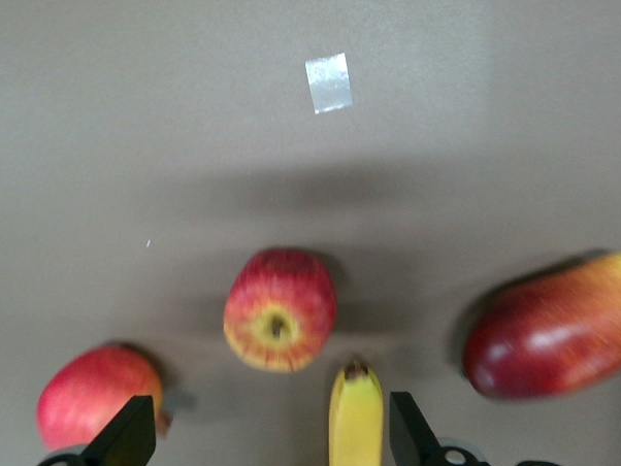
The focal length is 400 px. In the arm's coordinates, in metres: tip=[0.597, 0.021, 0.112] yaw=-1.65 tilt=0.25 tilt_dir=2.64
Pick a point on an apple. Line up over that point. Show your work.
Apple: at (279, 323)
Spot straight below the gripper: (292, 328)
Gap right in the image ≈ -0.007 m
Gap up in the image ≈ 0.002 m
Image right, in the arm's axes = (cos(yaw), sin(yaw)) = (cos(-1.65), sin(-1.65)) = (-0.079, -0.997)
Image up, in the arm's axes = (-sin(yaw), cos(yaw)) = (0.997, -0.079)
Move = gap right × image right + gap up × image up = -0.007 × (-0.079, -0.997) + 0.002 × (0.997, -0.079) = (0.003, 0.007) m
Goal = tip + move = (0.597, 0.021) + (0.003, 0.007) = (0.600, 0.028) m
Distance to move = √(0.003² + 0.007²) = 0.008 m
Lined up before the move (within 0.02 m)? 0.008 < 0.02, so yes
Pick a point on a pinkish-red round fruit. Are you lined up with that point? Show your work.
Pinkish-red round fruit: at (94, 397)
Spot straight below the gripper: (292, 328)
Gap right in the image ≈ -0.130 m
Gap up in the image ≈ -0.057 m
Image right, in the arm's axes = (cos(yaw), sin(yaw)) = (cos(-1.65), sin(-1.65)) = (-0.079, -0.997)
Image up, in the arm's axes = (-sin(yaw), cos(yaw)) = (0.997, -0.079)
Move = gap right × image right + gap up × image up = -0.130 × (-0.079, -0.997) + (-0.057) × (0.997, -0.079) = (-0.047, 0.134) m
Goal = tip + move = (0.597, 0.021) + (-0.047, 0.134) = (0.550, 0.155) m
Distance to move = √((-0.047)² + 0.134²) = 0.142 m
Lined up (within 0.02 m)? 0.142 ≥ 0.02, so no
